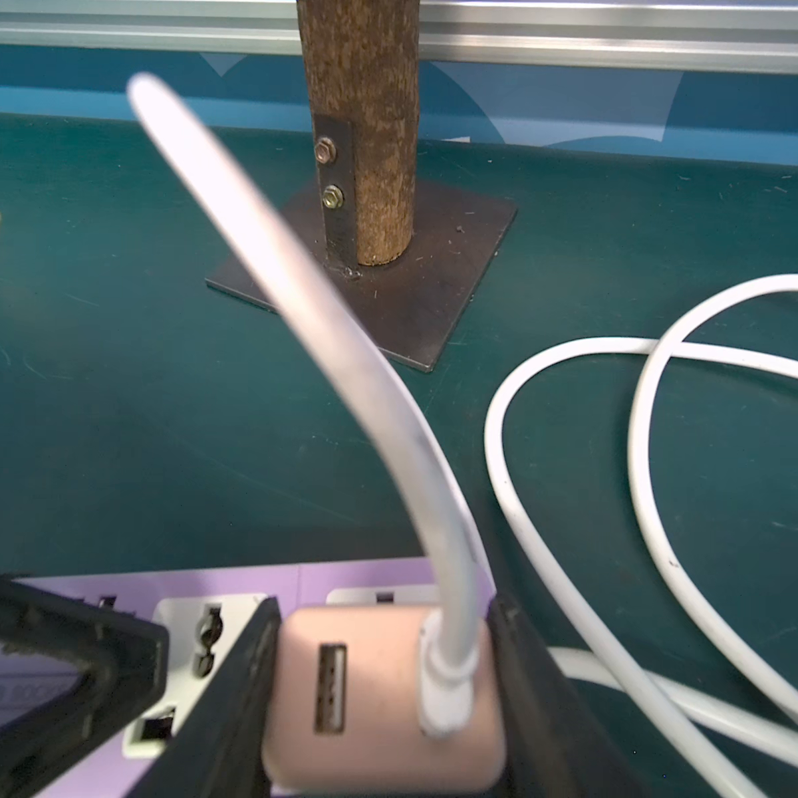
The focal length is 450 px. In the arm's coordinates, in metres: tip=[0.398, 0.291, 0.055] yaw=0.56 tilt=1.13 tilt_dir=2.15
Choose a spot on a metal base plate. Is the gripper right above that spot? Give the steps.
Metal base plate: pixel (414, 290)
Spot straight below the gripper: (401, 669)
Offset right in the image ≈ 0.010 m
Offset up in the image ≈ 0.155 m
Image right, in the arm's axes = (cos(yaw), sin(yaw)) = (cos(0.56), sin(0.56)) = (0.847, 0.531)
Image up, in the arm's axes = (-sin(yaw), cos(yaw)) = (-0.531, 0.847)
Move = offset right × image right + offset up × image up = 0.010 × (0.847, 0.531) + 0.155 × (-0.531, 0.847) = (-0.074, 0.137) m
Target = tip + move = (0.398, 0.291) + (-0.074, 0.137) = (0.324, 0.428) m
Length of the move = √((-0.074)² + 0.137²) = 0.156 m
Lined up (within 0.02 m)? 0.156 ≥ 0.02, so no
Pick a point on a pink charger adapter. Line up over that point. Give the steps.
Pink charger adapter: pixel (380, 691)
Spot straight below the gripper: (401, 669)
Offset right in the image ≈ -0.003 m
Offset up in the image ≈ -0.011 m
Image right, in the arm's axes = (cos(yaw), sin(yaw)) = (cos(0.56), sin(0.56)) = (0.847, 0.531)
Image up, in the arm's axes = (-sin(yaw), cos(yaw)) = (-0.531, 0.847)
Move = offset right × image right + offset up × image up = -0.003 × (0.847, 0.531) + (-0.011) × (-0.531, 0.847) = (0.003, -0.011) m
Target = tip + move = (0.398, 0.291) + (0.003, -0.011) = (0.401, 0.280) m
Length of the move = √(0.003² + (-0.011)²) = 0.011 m
Lined up before moving (within 0.02 m)? 0.011 < 0.02, so yes
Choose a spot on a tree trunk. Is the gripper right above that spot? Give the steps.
Tree trunk: pixel (373, 139)
Spot straight below the gripper: (401, 669)
Offset right in the image ≈ -0.008 m
Offset up in the image ≈ 0.190 m
Image right, in the arm's axes = (cos(yaw), sin(yaw)) = (cos(0.56), sin(0.56)) = (0.847, 0.531)
Image up, in the arm's axes = (-sin(yaw), cos(yaw)) = (-0.531, 0.847)
Move = offset right × image right + offset up × image up = -0.008 × (0.847, 0.531) + 0.190 × (-0.531, 0.847) = (-0.108, 0.157) m
Target = tip + move = (0.398, 0.291) + (-0.108, 0.157) = (0.290, 0.448) m
Length of the move = √((-0.108)² + 0.157²) = 0.191 m
Lined up (within 0.02 m)? 0.191 ≥ 0.02, so no
